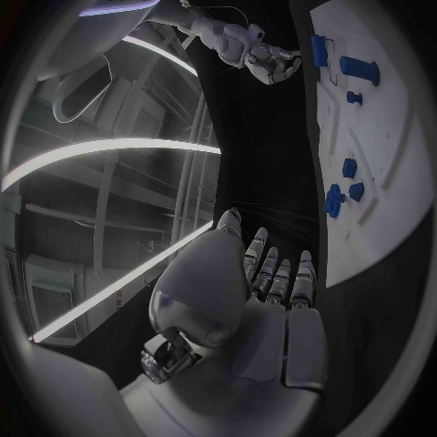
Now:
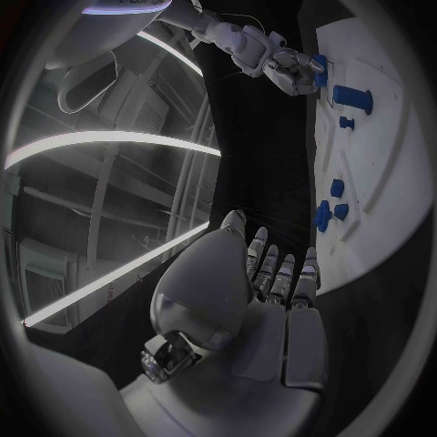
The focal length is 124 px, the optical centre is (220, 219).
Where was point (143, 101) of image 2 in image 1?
[139, 107]
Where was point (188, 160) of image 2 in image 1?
[188, 161]
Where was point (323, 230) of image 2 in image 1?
[335, 216]
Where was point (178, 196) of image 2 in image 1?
[181, 198]
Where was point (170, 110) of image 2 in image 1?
[167, 113]
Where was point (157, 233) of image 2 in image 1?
[161, 237]
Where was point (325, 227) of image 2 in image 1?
[337, 212]
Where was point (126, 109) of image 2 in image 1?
[122, 117]
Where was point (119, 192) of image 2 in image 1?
[121, 200]
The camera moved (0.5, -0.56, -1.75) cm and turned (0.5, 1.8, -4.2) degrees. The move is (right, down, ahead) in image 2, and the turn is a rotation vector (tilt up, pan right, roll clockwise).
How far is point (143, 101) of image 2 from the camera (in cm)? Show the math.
Same point in image 1: (139, 107)
Lens distortion: too large to triangulate
Depth by eye ≈ 156.4 cm
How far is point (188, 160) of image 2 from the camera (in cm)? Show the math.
Same point in image 1: (188, 161)
Lens distortion: too large to triangulate
Depth by eye ≈ 226.2 cm
